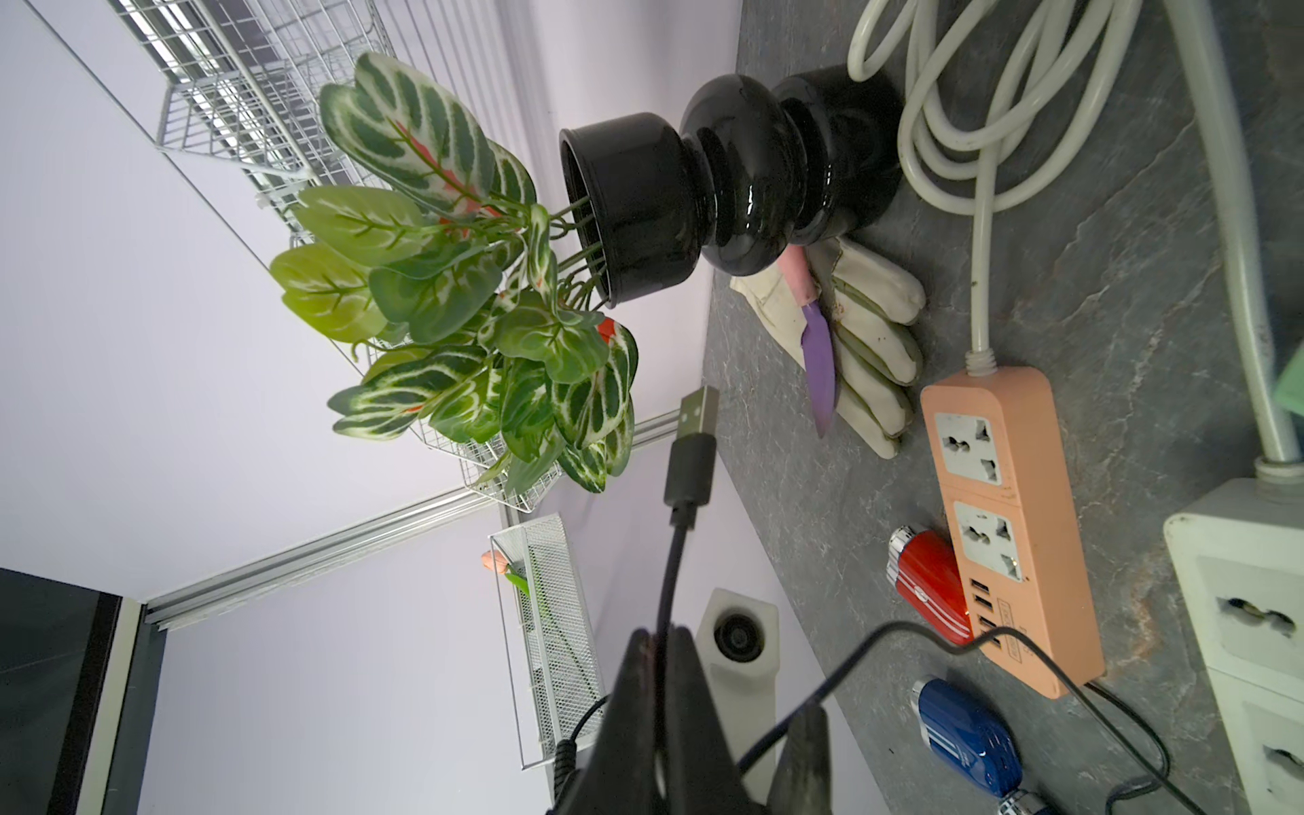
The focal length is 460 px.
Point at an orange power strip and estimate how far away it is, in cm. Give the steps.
Pixel: (993, 426)
Endpoints: (981, 376), (1042, 647)
Size in the image = √((1042 - 981)² + (647 - 376)²) = 278 px
Real size ≈ 13.3 cm
Distance = focal length × real size / size in the image = 460 × 13.3 / 278 = 22.0 cm
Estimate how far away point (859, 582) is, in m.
0.459
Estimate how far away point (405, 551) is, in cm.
79.3
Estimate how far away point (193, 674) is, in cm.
71.3
